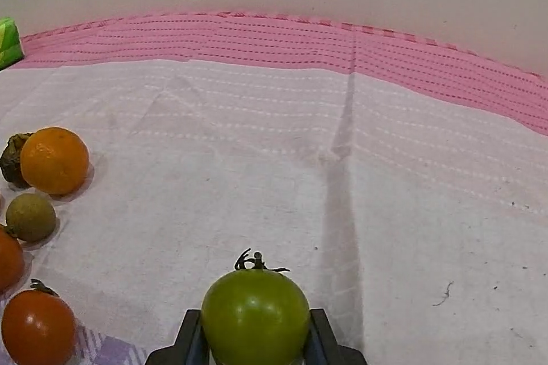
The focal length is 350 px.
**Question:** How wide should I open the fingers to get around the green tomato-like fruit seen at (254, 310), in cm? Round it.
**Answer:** Around 3 centimetres.

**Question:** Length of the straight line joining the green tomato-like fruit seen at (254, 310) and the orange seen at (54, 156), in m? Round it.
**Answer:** Around 0.13 metres.

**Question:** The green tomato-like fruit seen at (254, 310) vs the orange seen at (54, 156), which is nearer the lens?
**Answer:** The green tomato-like fruit.

